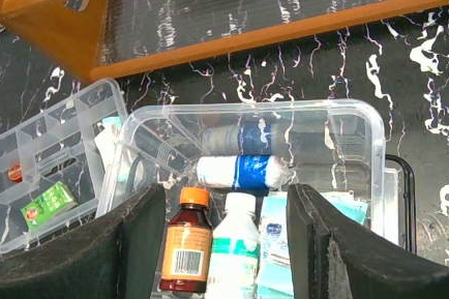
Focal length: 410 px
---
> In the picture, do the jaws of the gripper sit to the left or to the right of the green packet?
Right
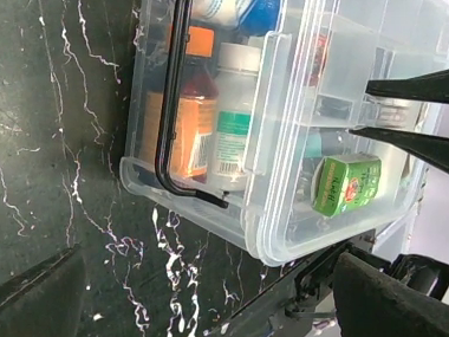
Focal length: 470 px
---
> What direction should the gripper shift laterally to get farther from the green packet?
Left
